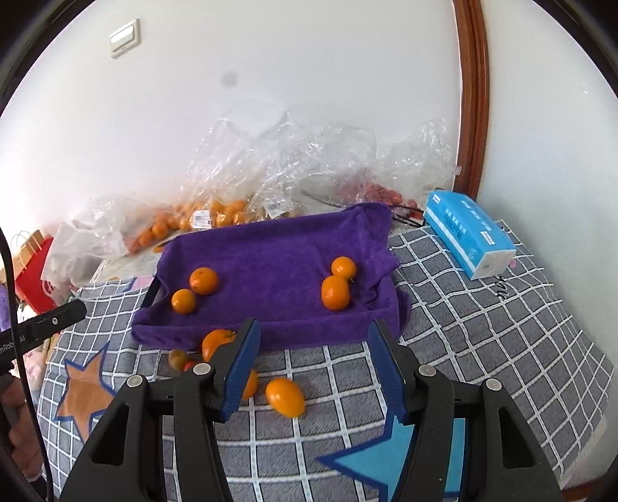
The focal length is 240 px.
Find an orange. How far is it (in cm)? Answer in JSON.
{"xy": [335, 292], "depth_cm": 26.1}
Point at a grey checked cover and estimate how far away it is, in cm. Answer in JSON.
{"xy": [507, 328], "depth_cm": 21.6}
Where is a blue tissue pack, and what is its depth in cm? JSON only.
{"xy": [483, 250], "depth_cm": 25.1}
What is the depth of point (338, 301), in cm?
26.1
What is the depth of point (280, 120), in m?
0.429
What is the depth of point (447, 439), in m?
0.043
